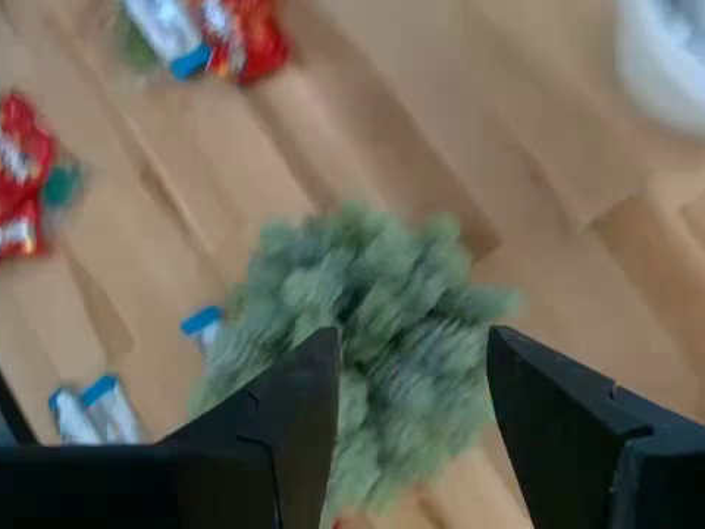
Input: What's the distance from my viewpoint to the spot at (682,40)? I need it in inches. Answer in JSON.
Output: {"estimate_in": 9.9}
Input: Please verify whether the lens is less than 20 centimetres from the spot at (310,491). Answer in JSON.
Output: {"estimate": true}
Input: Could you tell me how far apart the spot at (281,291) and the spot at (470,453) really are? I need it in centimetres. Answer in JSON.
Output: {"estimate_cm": 18.5}
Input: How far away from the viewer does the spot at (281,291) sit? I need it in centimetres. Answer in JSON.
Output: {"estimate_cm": 19.4}
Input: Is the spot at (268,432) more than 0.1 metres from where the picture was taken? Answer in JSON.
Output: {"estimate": false}
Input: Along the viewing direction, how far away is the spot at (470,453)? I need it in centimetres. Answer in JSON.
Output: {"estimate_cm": 30.1}
